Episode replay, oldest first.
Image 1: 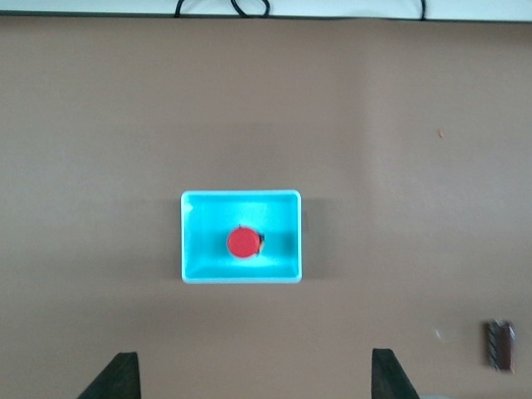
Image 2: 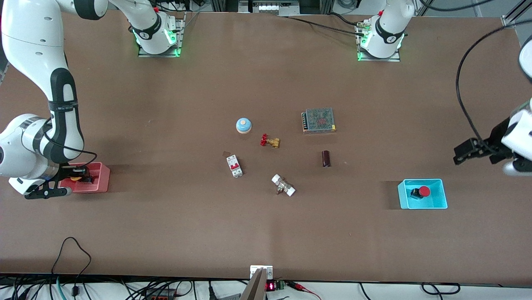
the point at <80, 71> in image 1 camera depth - 0.568 metres.
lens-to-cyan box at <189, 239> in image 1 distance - 0.499 metres.
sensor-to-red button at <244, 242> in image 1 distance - 0.465 metres.
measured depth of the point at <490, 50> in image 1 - 0.538 metres.
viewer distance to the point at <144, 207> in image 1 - 0.554 metres.
